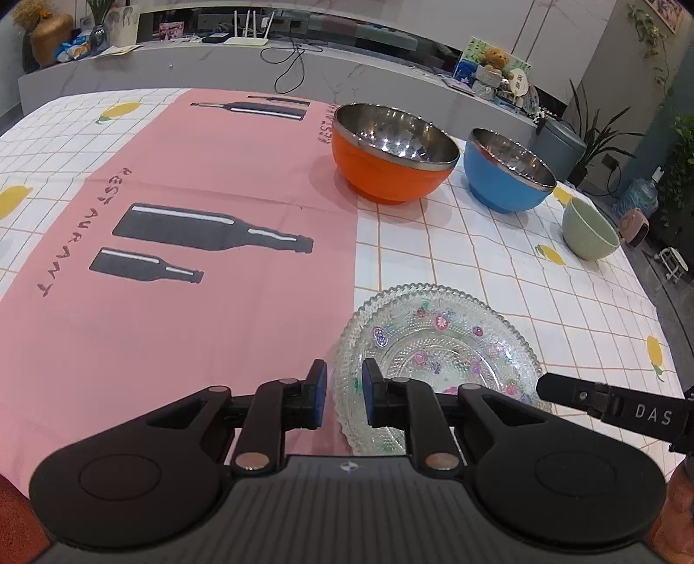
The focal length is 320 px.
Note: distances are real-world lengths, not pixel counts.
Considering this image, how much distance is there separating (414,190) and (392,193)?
20 mm

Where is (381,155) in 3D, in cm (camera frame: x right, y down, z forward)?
(2.8, -11.0, 24.9)

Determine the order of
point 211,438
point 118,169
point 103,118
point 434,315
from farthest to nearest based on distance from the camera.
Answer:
point 103,118
point 118,169
point 434,315
point 211,438

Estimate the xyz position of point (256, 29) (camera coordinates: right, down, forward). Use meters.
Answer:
(-0.441, -1.266, 1.155)

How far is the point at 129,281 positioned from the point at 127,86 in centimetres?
171.3

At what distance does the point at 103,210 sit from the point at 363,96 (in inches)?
53.95

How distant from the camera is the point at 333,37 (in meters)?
1.287

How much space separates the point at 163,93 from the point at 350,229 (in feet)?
1.440

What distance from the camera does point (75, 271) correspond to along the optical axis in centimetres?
19.1

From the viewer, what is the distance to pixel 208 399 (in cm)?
8.4

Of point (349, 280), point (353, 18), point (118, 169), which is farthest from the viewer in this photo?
point (353, 18)

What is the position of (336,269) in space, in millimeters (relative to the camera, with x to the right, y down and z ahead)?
(-9, -16, 252)

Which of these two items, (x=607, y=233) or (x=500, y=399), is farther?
(x=607, y=233)

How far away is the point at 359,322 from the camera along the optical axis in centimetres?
19.3

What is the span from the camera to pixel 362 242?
0.910 ft

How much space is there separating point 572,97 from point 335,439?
215.5cm

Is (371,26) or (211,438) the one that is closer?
(211,438)

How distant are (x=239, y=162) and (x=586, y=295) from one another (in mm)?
435

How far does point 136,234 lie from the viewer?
0.747 ft

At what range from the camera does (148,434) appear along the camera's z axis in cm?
6.1

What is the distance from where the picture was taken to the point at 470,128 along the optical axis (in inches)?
54.28

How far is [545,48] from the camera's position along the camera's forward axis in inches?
44.59

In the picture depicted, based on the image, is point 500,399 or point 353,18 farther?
point 353,18
